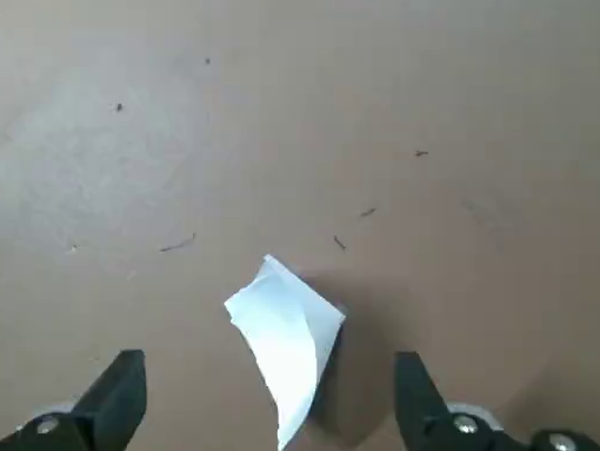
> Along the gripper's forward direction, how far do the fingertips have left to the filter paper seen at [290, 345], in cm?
3 cm
